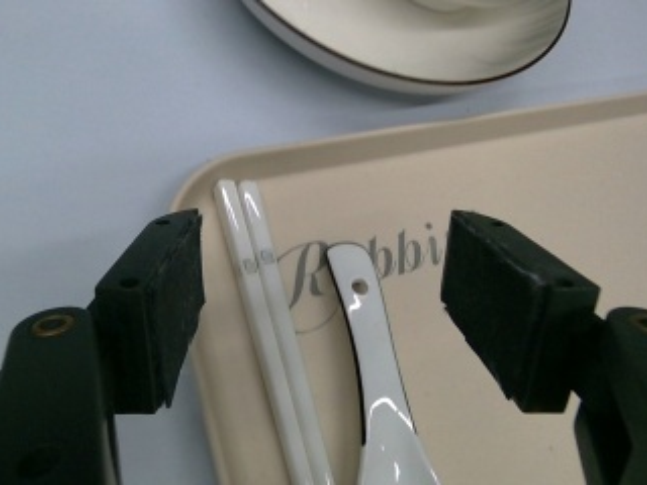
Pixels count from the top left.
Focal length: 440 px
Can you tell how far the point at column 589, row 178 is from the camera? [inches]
8.7 in.
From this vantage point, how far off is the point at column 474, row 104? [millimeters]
220 mm.
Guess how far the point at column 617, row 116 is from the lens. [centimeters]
23.9 cm.
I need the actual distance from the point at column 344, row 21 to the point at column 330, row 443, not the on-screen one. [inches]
7.2 in.
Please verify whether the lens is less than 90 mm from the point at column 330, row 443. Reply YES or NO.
NO.
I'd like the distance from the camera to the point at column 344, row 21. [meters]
0.208 m.
